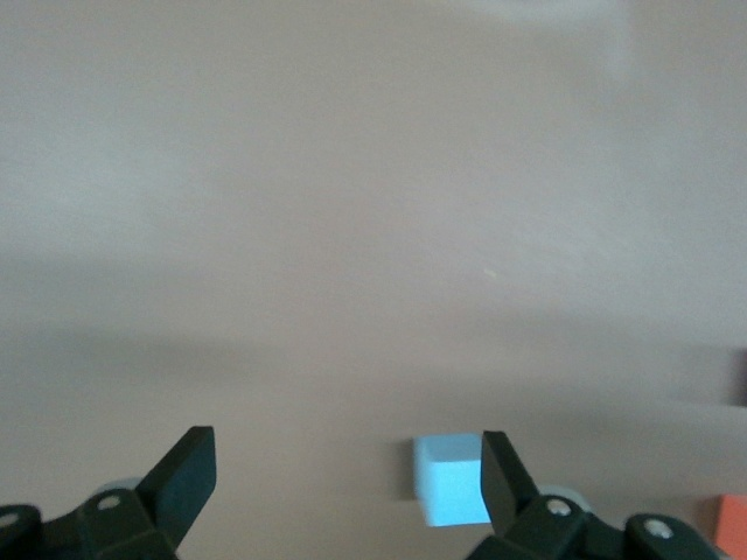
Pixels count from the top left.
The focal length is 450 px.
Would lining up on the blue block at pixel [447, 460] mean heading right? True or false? true
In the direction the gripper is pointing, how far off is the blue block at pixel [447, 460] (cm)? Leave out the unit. 21.4
